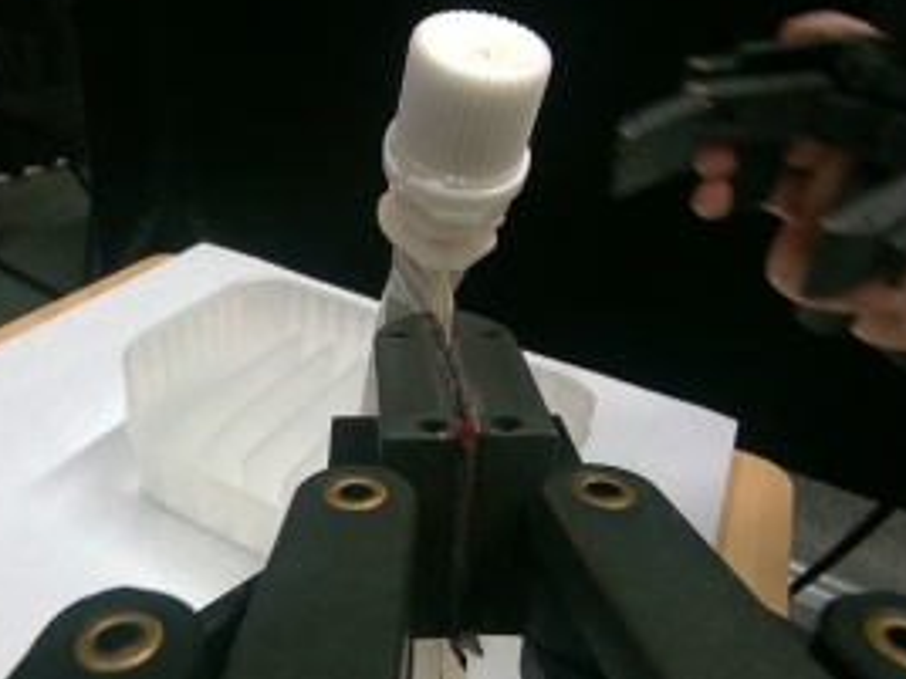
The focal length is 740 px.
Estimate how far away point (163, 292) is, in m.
0.630
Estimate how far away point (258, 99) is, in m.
1.272
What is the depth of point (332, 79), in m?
1.164
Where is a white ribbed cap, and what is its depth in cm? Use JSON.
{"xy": [451, 157], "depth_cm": 7.8}
